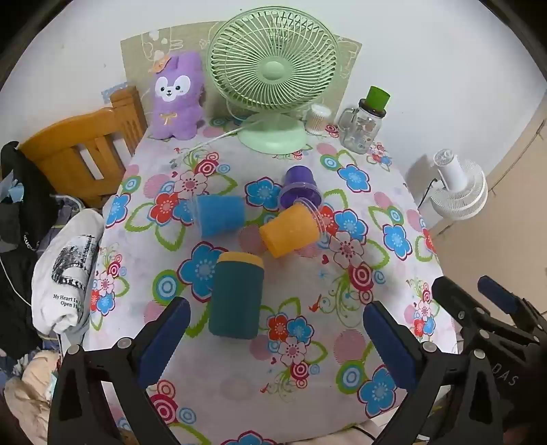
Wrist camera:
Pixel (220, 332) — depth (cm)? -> 23.2 cm.
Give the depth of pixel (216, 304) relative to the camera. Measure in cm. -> 24.6 cm.
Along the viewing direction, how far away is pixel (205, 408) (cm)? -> 21.3 cm.
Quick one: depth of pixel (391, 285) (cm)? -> 34.1 cm.
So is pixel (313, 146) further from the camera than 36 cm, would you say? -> Yes.
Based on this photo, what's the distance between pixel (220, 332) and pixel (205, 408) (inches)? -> 5.2 in.
